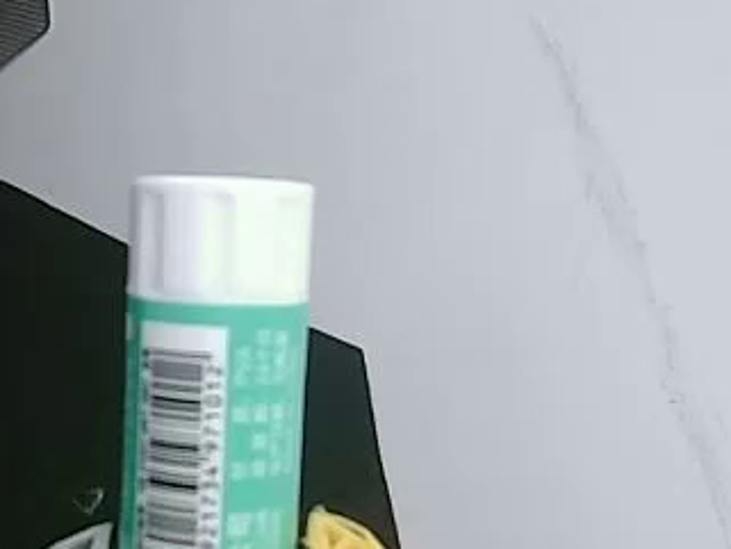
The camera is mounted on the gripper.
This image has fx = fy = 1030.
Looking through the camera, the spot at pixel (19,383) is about 512 millimetres away.
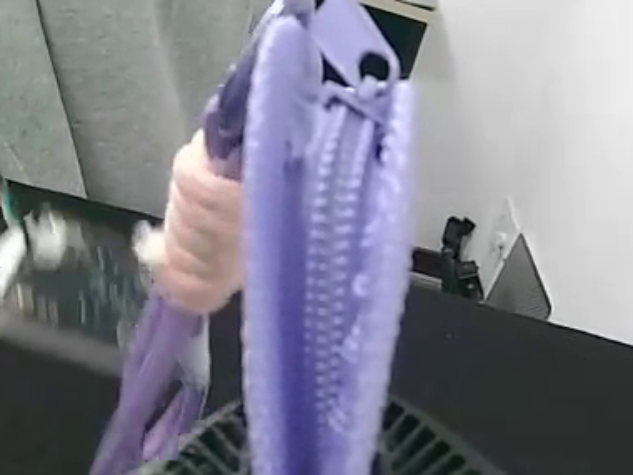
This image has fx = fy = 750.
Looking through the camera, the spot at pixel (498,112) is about 1460 millimetres away.
